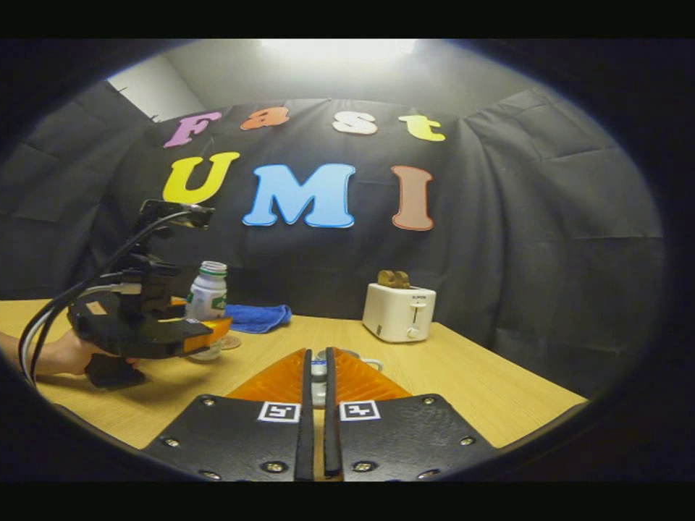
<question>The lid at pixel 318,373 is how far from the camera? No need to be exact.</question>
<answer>The camera is 0.11 m from the lid at pixel 318,373.</answer>
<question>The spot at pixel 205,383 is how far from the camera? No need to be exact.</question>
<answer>The camera is 0.20 m from the spot at pixel 205,383.</answer>
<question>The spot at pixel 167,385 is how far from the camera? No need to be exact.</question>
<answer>The camera is 0.16 m from the spot at pixel 167,385.</answer>
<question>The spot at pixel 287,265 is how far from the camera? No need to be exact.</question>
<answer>The camera is 0.68 m from the spot at pixel 287,265.</answer>
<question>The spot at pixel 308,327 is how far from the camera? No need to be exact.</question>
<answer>The camera is 0.57 m from the spot at pixel 308,327.</answer>
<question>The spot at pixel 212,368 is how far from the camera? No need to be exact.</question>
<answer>The camera is 0.25 m from the spot at pixel 212,368.</answer>
